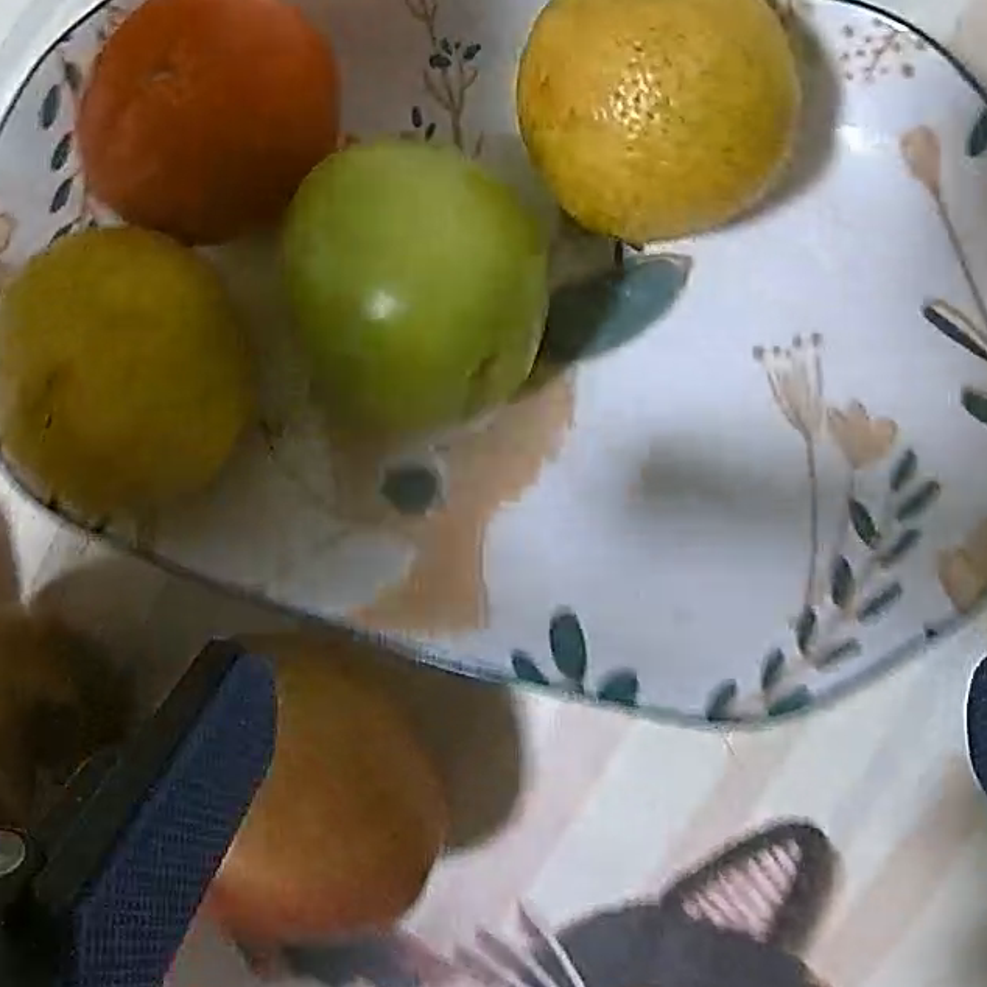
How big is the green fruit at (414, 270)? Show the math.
Actual span ≈ 5.7 cm
Opposite edges: (414, 142), (414, 430)
Span in the image = 430 - 142 = 288 px
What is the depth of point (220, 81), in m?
0.186
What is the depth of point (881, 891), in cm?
19.8
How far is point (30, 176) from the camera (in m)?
0.229
